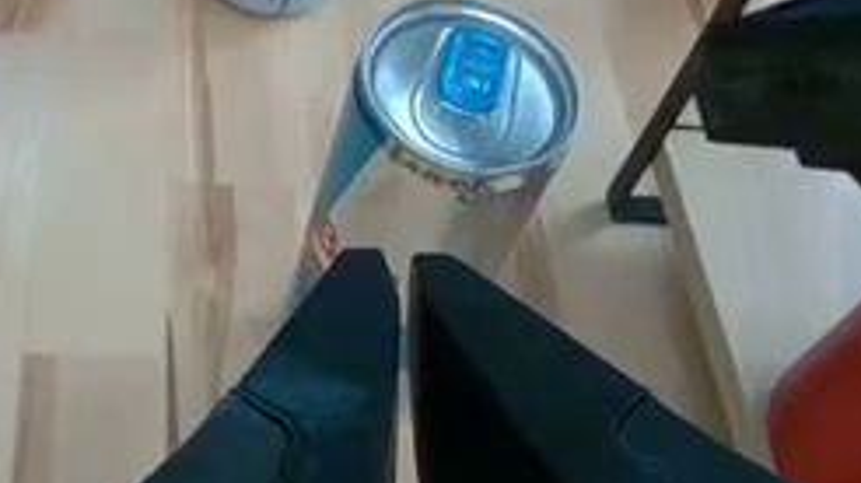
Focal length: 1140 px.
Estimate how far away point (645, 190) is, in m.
0.416
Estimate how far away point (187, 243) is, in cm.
37.5
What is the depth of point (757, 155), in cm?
37.7
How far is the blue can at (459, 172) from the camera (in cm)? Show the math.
Physical size ≈ 4.8 cm
Edges: (336, 136), (541, 197)
Apparent size = √((541 - 336)² + (197 - 136)²) = 214 px
Depth = focal length · physical size / apparent size = 1140 · 4.8 / 214 = 25.6 cm
